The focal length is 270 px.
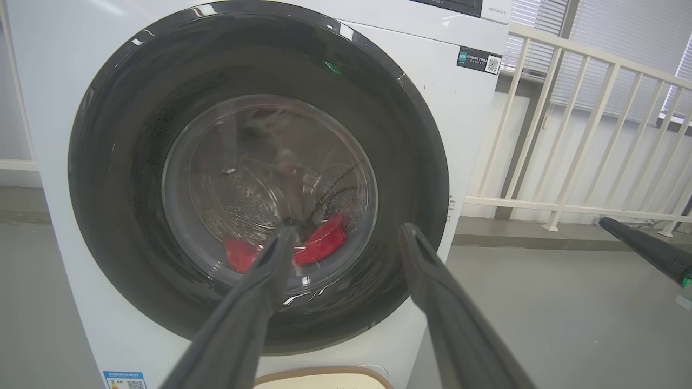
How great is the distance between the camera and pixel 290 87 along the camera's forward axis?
0.31 meters

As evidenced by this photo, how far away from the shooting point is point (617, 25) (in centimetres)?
113.5

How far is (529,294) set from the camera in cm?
98.8

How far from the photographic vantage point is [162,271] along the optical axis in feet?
1.15

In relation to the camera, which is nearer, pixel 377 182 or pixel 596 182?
pixel 377 182

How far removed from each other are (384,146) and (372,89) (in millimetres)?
71

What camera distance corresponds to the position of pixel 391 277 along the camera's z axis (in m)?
0.39

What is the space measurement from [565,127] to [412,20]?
4.537 feet

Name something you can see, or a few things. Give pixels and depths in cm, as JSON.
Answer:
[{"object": "door", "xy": [135, 135], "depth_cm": 29.7}, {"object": "white railing", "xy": [567, 135], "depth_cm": 129.3}]

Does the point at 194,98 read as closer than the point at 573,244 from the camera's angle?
Yes

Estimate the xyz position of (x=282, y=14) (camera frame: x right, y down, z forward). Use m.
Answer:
(-0.065, -0.179, 0.267)

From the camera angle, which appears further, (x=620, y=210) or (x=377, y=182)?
(x=620, y=210)

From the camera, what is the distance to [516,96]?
4.322 feet

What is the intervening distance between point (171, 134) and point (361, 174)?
249mm

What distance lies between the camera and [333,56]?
0.29 m

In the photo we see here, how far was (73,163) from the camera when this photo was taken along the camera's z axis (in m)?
0.27

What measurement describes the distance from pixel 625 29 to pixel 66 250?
2057 mm

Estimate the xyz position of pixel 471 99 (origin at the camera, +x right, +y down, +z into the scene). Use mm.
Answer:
(176, -122, 363)
